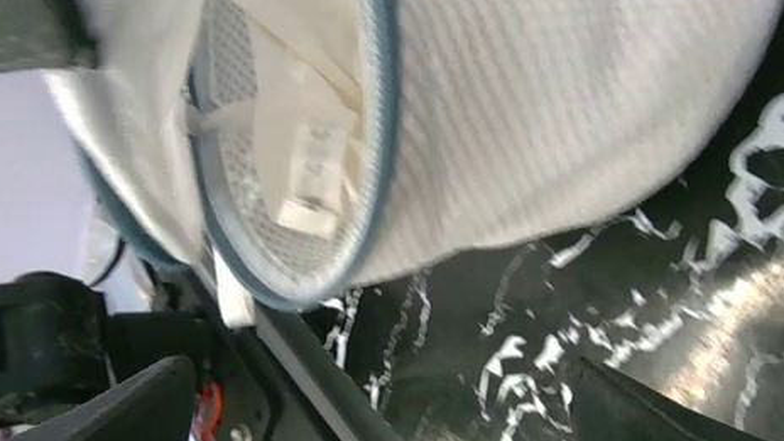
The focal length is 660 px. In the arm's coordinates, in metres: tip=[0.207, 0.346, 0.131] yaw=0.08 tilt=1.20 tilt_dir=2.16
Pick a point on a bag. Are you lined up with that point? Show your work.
Bag: at (548, 29)
Spot straight below the gripper: (651, 363)
Gap right in the picture: about 0.031 m (measured parallel to the ground, though from here the point appears left of the landing spot)
Gap up in the picture: about 0.076 m
Picture right, in the arm's axes = (cos(yaw), sin(yaw)) = (cos(0.08), sin(0.08)) = (0.997, 0.080)
Picture up, in the arm's axes = (-sin(yaw), cos(yaw)) = (-0.080, 0.997)
Move = gap right * picture right + gap up * picture up = 0.031 * (0.997, 0.080) + 0.076 * (-0.080, 0.997) = (0.025, 0.078) m
Target = tip + move = (0.207, 0.346) + (0.025, 0.078) = (0.232, 0.424) m
Length of the move = sqrt(0.025^2 + 0.078^2) = 0.082 m
Lined up (within 0.02 m)? 0.082 >= 0.02, so no
